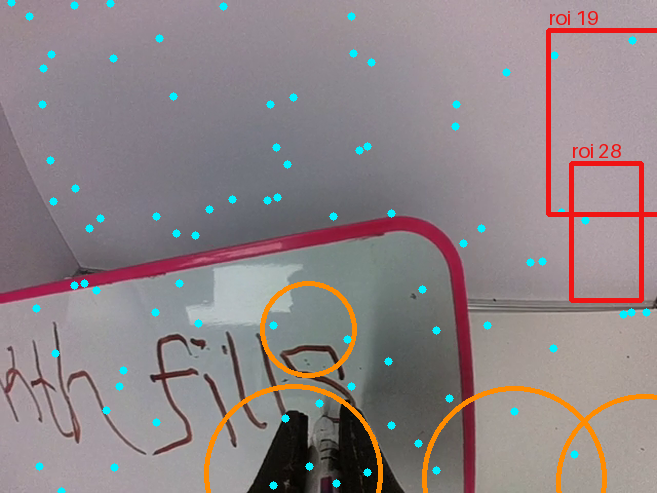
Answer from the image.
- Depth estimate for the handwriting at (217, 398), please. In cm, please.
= 13.9
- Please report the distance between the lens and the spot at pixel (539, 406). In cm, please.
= 30.2
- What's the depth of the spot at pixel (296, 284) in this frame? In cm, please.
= 13.6
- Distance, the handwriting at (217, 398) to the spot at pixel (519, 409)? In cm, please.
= 32.2
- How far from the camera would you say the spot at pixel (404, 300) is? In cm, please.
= 13.4
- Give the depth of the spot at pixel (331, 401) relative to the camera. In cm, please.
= 13.6
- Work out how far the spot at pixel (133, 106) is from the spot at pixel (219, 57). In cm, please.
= 15.9
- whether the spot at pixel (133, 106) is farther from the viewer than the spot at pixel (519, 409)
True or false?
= True
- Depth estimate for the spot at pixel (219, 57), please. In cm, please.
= 35.0
